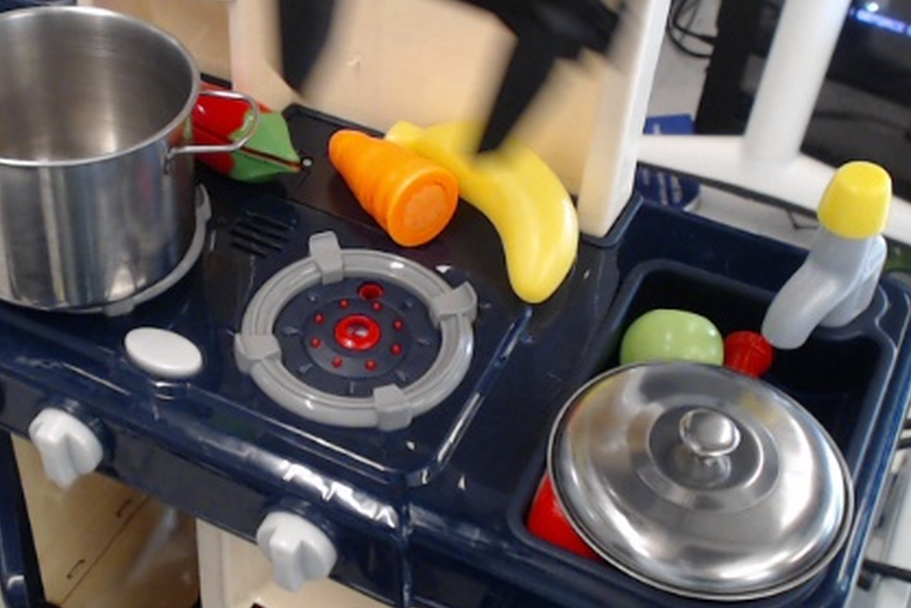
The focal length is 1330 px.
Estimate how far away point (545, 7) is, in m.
0.321
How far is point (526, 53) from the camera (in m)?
0.330
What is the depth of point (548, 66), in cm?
33.0
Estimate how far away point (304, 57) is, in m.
0.354
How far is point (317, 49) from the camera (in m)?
0.366
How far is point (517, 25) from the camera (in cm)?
32.8
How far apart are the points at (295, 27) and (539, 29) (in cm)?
6.5
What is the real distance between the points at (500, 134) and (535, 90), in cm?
1.8
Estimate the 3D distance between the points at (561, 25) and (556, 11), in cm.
0.3
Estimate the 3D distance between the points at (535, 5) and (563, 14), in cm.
0.9
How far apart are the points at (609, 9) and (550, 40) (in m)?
0.017
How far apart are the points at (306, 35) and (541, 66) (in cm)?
6.3
